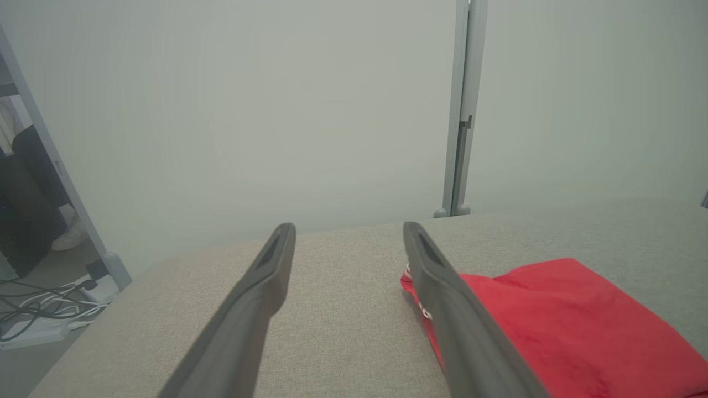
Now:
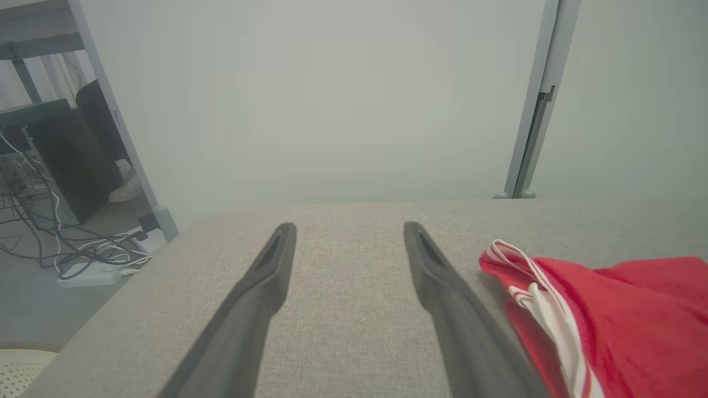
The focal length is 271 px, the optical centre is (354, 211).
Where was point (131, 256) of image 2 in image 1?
[81, 308]
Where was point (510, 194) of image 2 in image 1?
[448, 210]
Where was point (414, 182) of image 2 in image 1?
[362, 206]
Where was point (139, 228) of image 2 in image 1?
[87, 276]
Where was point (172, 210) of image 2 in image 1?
[123, 256]
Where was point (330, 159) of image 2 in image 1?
[281, 192]
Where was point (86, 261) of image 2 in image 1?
[29, 318]
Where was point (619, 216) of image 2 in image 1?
[524, 226]
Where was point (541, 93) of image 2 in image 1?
[461, 121]
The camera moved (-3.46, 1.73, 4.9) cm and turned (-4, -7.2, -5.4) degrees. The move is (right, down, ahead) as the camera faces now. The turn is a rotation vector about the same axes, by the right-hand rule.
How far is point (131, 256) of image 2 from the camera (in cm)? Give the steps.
Same point in image 1: (81, 308)
Lens distortion: too large to triangulate
Depth ≈ 100.1 cm
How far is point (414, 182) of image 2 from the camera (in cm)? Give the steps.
Same point in image 1: (362, 206)
Lens distortion: small
Corrected for the turn = (362, 206) rotated by (4, 7.2, 5.4) degrees = (398, 189)
Disparity in x = 398 - 414 = -16 px
Pixels from centre = 398 - 354 = 44 px
Depth = (focal length · move right - pixels from centre · move ahead) / disparity = (271 · (-3.46) - 44 · 4.9) / (-16) = (-937.66 - 215.6) / (-16) = -1153.26 / (-16) = 72.1 cm
